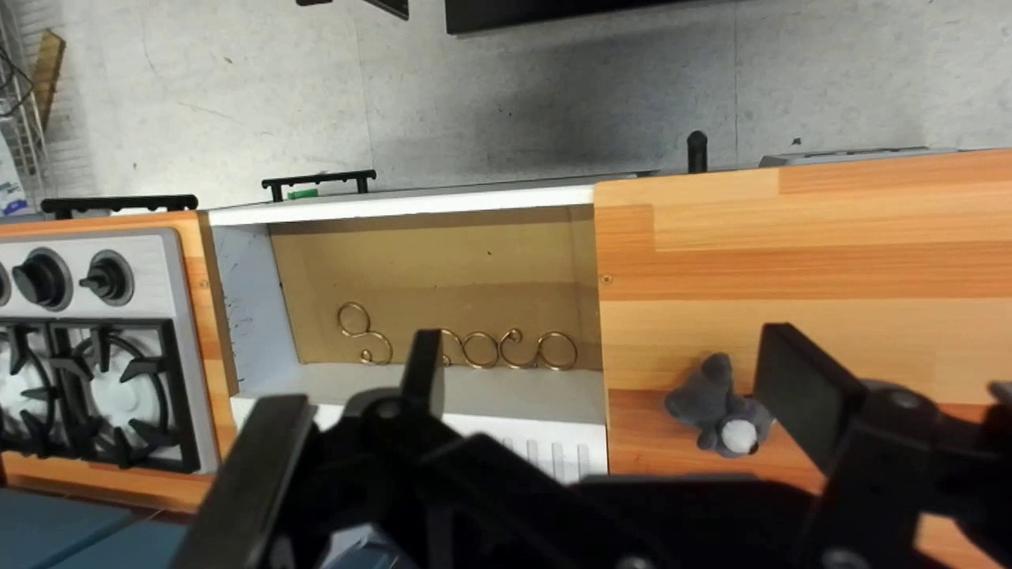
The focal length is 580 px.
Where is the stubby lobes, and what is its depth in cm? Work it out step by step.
Position in the image: (718, 372)
Endpoints: (690, 375), (757, 450)
Apparent span = sqrt((757 - 690)^2 + (450 - 375)^2) = 101 px
True span: about 5.8 cm
Distance = focal length * true span / apparent span = 580 * 5.8 / 101 = 33.3 cm
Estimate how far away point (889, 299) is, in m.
0.325
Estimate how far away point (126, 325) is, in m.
0.511
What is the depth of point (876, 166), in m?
0.314
